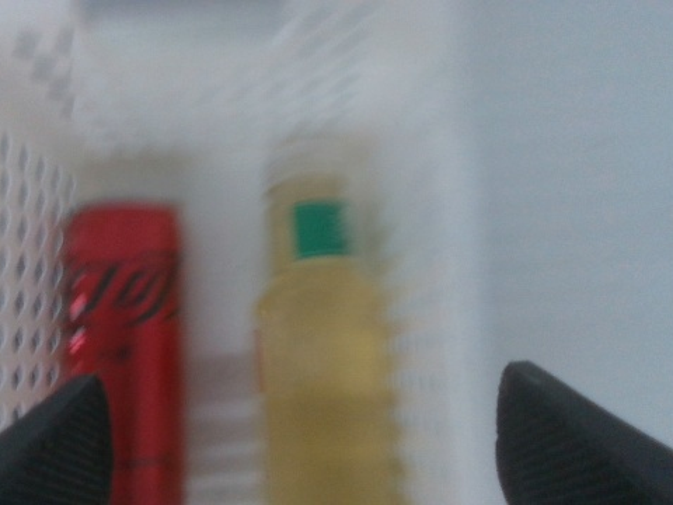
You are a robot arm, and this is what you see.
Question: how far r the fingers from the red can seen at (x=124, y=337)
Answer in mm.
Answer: 157

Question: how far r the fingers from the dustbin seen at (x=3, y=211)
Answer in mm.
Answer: 187

